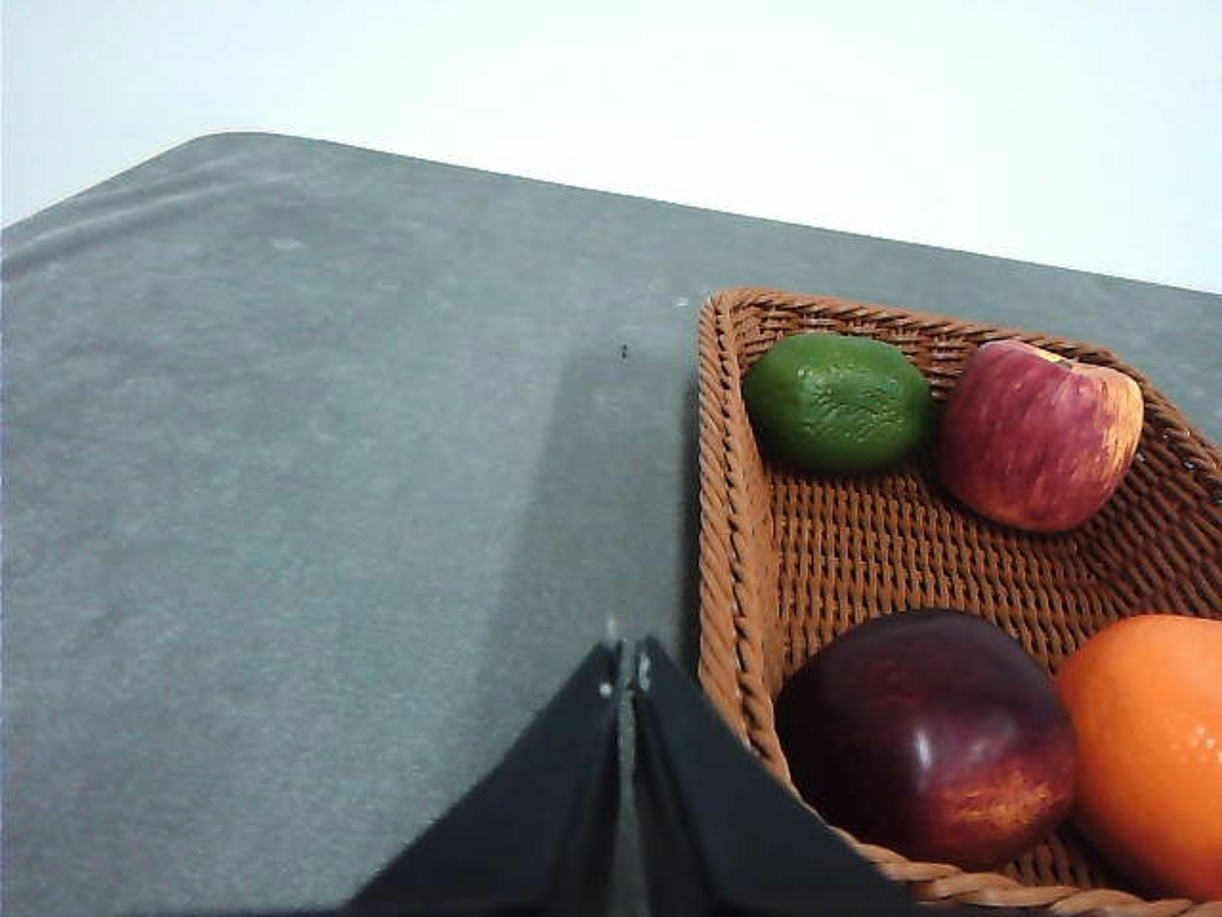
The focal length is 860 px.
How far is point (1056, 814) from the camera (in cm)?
19.4
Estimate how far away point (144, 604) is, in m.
0.27
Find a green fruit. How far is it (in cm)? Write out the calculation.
Position in the image: (837, 402)
Opposite edges: (838, 335), (838, 470)
Size in pixels = 470 − 335 = 135 px
Actual size ≈ 5.5 cm
Distance = focal length × actual size / size in pixels = 860 × 5.5 / 135 = 35.0 cm
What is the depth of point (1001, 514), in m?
0.34
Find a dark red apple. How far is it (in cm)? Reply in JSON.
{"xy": [927, 734], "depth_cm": 19.1}
